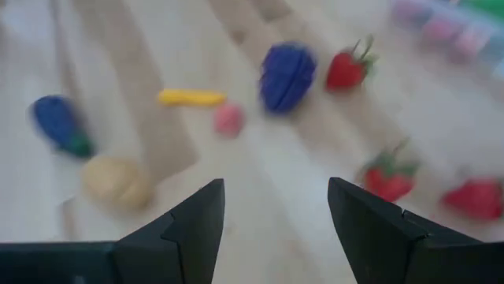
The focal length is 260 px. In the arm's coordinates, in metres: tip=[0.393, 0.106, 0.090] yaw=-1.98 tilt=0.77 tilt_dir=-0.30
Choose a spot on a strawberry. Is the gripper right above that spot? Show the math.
Strawberry: pixel (475, 198)
Where the gripper would land: (279, 218)
Offset right in the image ≈ 0.138 m
Offset up in the image ≈ 0.010 m
Image right, in the arm's axes = (cos(yaw), sin(yaw)) = (cos(-1.98), sin(-1.98)) = (-0.398, -0.917)
Image up, in the arm's axes = (-sin(yaw), cos(yaw)) = (0.917, -0.398)
Move = offset right · image right + offset up · image up = 0.138 · (-0.398, -0.917) + 0.010 · (0.917, -0.398) = (-0.046, -0.131) m
New position = tip + move = (0.393, 0.106) + (-0.046, -0.131) = (0.347, -0.025) m
Length of the move = √((-0.046)² + (-0.131)²) = 0.139 m
Lined up (within 0.02 m)? 0.139 ≥ 0.02, so no
